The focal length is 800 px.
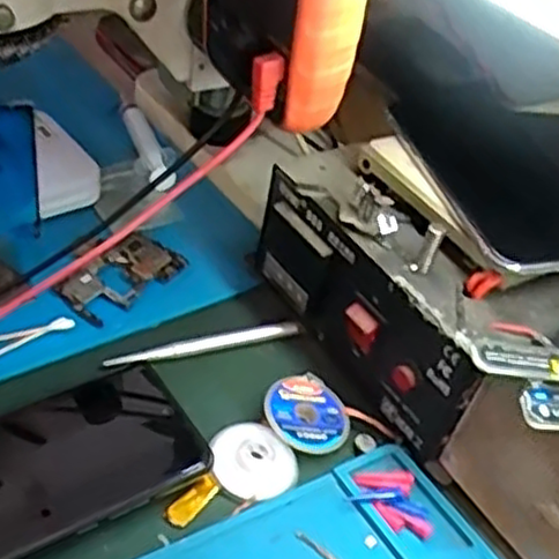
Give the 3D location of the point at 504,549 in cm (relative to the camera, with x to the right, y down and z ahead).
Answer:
(10.7, 12.9, 38.4)

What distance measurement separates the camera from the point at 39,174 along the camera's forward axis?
0.502 metres

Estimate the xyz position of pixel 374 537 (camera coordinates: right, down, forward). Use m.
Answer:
(0.045, 0.122, 0.373)

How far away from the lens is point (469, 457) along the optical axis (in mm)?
387

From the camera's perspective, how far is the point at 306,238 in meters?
0.427

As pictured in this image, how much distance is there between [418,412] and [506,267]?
82mm

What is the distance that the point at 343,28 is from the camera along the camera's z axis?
1.143ft

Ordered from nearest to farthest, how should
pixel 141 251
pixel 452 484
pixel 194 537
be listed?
pixel 194 537
pixel 452 484
pixel 141 251

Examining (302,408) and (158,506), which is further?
(302,408)

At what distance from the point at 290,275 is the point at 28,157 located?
0.202 metres

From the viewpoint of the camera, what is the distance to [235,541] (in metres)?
0.361

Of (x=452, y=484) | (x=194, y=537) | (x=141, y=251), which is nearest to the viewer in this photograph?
(x=194, y=537)

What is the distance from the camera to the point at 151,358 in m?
0.434

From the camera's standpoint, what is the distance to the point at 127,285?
1.543ft

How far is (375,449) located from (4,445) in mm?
371

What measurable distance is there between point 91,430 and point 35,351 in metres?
0.277

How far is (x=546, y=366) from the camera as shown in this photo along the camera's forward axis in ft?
1.141

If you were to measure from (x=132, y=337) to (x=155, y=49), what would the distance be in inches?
6.85

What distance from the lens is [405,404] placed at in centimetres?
39.5

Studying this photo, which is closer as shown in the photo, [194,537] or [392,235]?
[194,537]

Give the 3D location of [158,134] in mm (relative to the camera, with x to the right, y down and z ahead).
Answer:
(-87, -103, 575)

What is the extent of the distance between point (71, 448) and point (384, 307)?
0.395 metres

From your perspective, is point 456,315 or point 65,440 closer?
point 456,315
